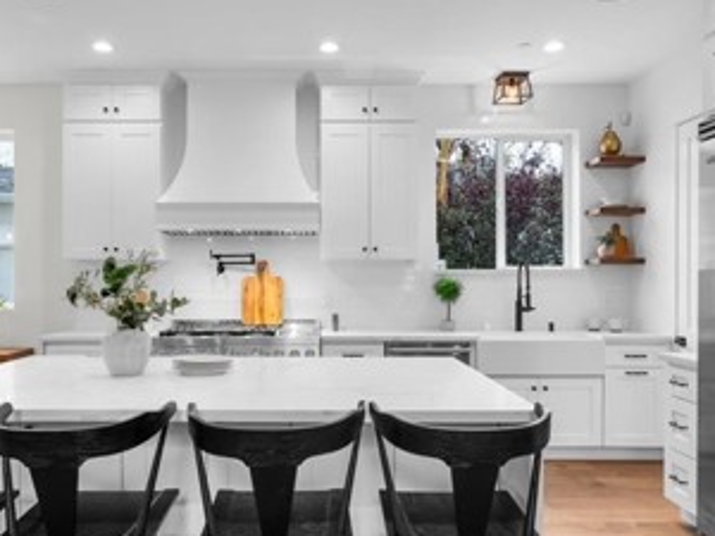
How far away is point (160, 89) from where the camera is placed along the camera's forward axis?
16.7 ft

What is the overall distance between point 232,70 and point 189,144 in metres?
0.63

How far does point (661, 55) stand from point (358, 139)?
86.0 inches

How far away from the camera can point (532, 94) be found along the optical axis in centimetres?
556

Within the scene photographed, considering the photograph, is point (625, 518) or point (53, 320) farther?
point (53, 320)

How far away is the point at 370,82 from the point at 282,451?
409 centimetres

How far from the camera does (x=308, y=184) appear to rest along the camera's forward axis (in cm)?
519

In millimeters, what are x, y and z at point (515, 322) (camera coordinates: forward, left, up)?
(5514, -1241, -439)

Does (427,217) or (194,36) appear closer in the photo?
(194,36)

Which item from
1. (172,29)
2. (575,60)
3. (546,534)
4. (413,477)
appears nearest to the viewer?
(413,477)

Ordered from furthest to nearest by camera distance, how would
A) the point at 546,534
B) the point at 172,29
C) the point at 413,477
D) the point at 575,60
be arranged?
1. the point at 575,60
2. the point at 172,29
3. the point at 546,534
4. the point at 413,477

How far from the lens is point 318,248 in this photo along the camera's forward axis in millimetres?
5468

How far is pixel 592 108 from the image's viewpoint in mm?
5697

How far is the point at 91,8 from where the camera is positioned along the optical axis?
3919 mm

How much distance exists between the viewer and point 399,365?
2969 mm

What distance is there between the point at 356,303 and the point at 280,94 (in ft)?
5.66

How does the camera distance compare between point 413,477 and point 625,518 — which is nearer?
point 413,477

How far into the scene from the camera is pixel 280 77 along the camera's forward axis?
516cm

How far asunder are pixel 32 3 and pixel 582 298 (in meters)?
4.43

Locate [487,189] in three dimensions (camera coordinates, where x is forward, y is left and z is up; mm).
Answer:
(5772, -1057, 644)

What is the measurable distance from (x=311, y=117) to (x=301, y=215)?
0.81 meters

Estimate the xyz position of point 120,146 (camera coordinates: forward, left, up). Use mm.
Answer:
(5090, 1784, 907)

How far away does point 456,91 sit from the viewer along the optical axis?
5679 millimetres
